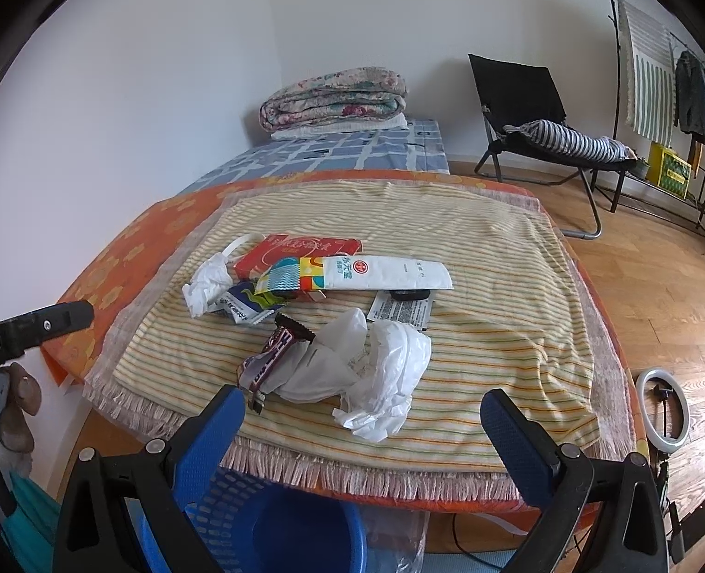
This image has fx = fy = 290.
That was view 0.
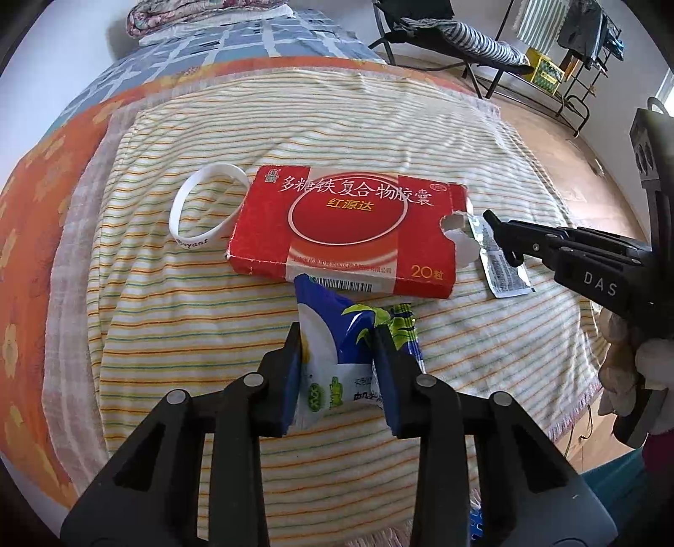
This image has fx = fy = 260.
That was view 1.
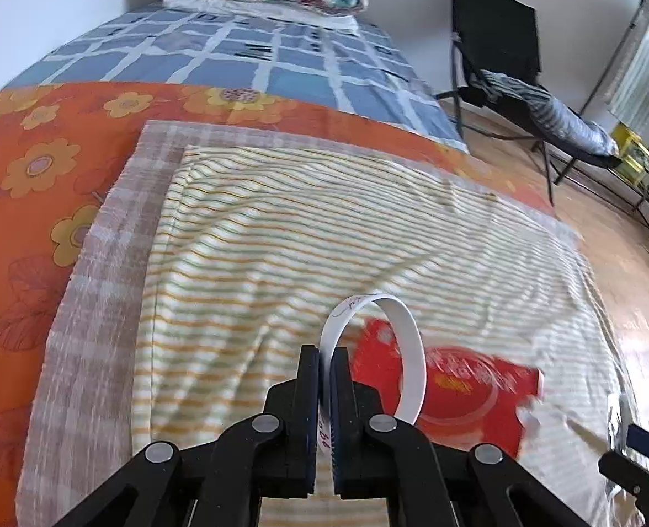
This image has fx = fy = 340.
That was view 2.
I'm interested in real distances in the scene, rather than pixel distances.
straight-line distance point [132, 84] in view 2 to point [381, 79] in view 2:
54.5 cm.
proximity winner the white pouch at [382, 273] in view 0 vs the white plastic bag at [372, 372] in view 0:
The white plastic bag.
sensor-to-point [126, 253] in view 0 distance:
55.0 cm.
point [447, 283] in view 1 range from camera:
13.9 cm.
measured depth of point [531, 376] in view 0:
20.3 cm.
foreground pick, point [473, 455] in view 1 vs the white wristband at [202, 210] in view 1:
Point [473, 455] in view 1.
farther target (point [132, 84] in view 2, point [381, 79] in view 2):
Point [381, 79] in view 2.
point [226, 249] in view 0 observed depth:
39.1 cm.
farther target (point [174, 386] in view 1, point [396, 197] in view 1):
Point [396, 197] in view 1.
